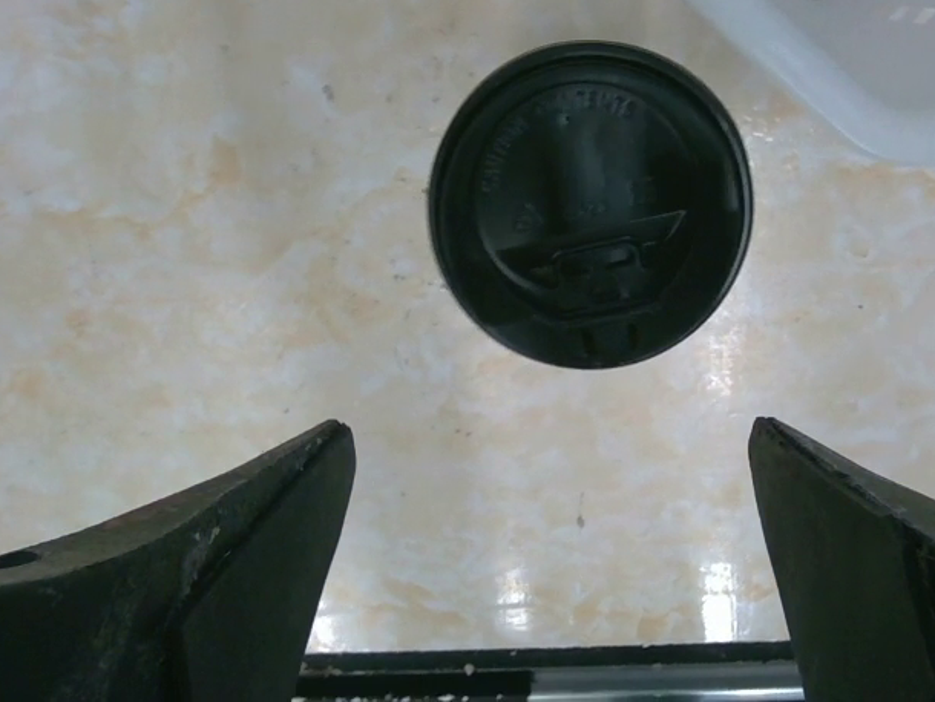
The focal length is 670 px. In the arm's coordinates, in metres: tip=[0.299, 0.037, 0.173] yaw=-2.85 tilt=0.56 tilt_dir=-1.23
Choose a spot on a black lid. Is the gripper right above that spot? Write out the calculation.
Black lid: pixel (593, 196)
Spot straight below the gripper: (558, 367)
Gap right in the picture ≈ 0.009 m
Gap up in the picture ≈ 0.047 m
Picture right, in the arm's axes = (cos(yaw), sin(yaw)) = (cos(-2.85), sin(-2.85)) = (-0.958, -0.287)
Picture up, in the arm's axes = (-sin(yaw), cos(yaw)) = (0.287, -0.958)
Move = gap right × picture right + gap up × picture up = 0.009 × (-0.958, -0.287) + 0.047 × (0.287, -0.958) = (0.005, -0.048) m
New position = tip + move = (0.299, 0.037) + (0.005, -0.048) = (0.304, -0.011) m
Distance to move = √(0.005² + (-0.048)²) = 0.048 m
Lined up (within 0.02 m)? 0.048 ≥ 0.02, so no
